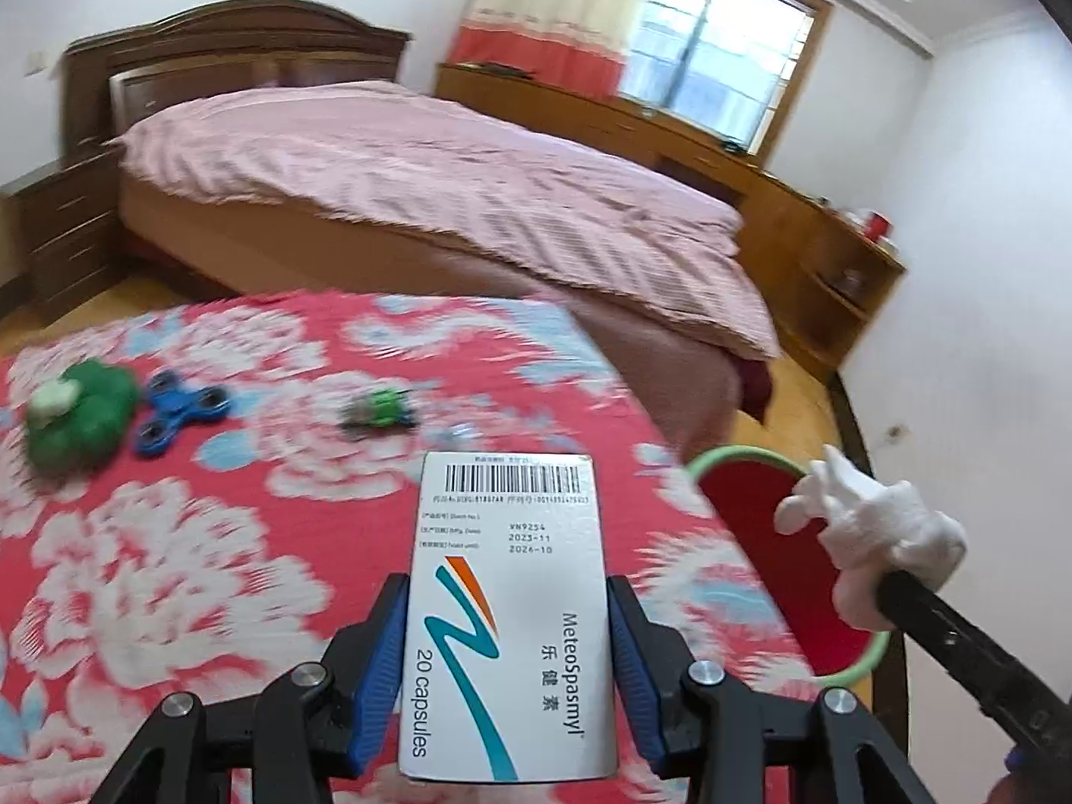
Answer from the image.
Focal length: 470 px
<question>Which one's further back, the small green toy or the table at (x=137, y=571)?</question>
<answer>The small green toy.</answer>
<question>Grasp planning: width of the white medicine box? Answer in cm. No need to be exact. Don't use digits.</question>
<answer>Five centimetres.</answer>
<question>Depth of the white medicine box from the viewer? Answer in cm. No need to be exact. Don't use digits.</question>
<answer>Eleven centimetres.</answer>
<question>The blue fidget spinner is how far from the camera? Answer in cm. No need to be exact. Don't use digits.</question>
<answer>Twenty-four centimetres.</answer>
